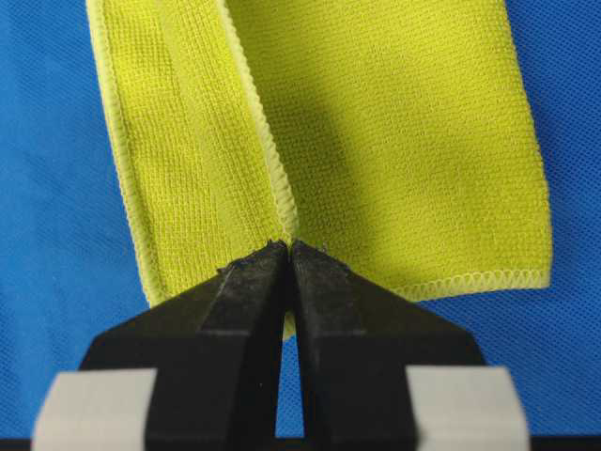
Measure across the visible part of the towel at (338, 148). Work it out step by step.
Physical size ≈ 13.2 cm
Edge pixels: (113, 152), (537, 145)
Size in the image = √((537 - 113)² + (152 - 145)²) = 424 px
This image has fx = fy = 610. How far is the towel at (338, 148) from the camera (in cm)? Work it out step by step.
Distance from the camera = focal length · physical size / size in the image = 610 · 13.2 / 424 = 19.0 cm
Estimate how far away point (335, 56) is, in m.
0.20
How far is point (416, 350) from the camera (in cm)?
8.3
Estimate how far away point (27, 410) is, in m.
0.21
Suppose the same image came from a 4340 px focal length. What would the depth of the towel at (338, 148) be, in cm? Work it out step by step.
Distance from the camera = focal length · physical size / size in the image = 4340 · 13.2 / 424 = 135.1 cm
